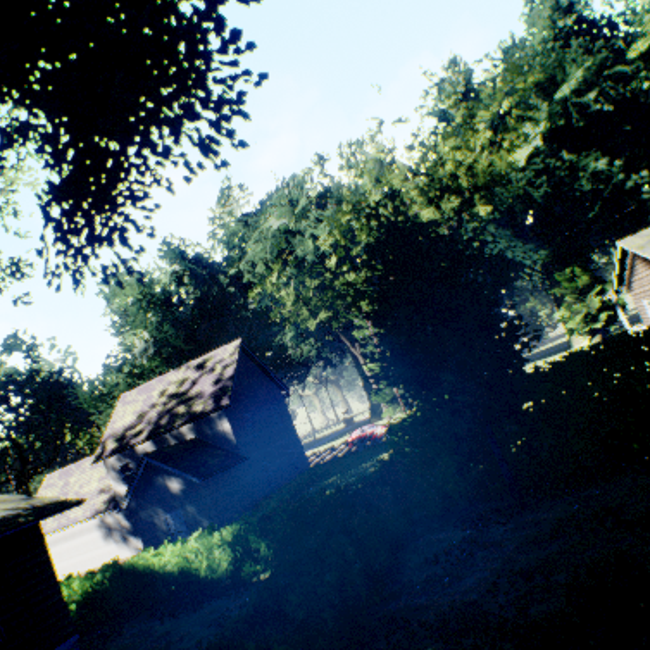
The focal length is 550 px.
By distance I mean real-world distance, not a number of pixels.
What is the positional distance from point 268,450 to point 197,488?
8.90 m

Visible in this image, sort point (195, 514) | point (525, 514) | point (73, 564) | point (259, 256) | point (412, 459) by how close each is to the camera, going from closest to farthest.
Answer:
point (525, 514) < point (412, 459) < point (195, 514) < point (73, 564) < point (259, 256)

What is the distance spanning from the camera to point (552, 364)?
51.7 ft

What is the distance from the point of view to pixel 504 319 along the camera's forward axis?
52.5ft

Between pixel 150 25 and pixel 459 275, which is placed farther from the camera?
pixel 459 275

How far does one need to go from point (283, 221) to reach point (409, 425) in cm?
6103

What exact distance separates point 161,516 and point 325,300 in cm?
4618

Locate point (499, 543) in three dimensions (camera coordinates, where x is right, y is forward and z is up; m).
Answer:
(4.01, 12.72, -5.09)

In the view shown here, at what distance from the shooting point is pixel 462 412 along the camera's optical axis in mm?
14378

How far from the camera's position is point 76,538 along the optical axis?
37.3 meters

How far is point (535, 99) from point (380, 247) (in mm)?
57943

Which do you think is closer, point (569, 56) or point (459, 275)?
point (459, 275)

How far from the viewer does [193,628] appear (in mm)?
14771

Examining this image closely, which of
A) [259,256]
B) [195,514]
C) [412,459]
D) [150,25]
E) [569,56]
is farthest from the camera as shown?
[259,256]

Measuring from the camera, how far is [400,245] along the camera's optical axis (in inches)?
608

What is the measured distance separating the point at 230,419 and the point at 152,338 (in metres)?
37.1

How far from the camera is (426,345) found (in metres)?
15.0

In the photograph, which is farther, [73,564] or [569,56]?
[569,56]

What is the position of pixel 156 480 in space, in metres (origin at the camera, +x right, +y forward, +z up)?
(-9.45, 29.76, -8.71)

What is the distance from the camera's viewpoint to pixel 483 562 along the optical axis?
39.0 feet

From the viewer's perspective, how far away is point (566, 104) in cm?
5996

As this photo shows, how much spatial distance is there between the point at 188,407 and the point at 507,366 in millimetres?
26133

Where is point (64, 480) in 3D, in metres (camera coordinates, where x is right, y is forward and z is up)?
(-20.94, 42.36, -12.53)
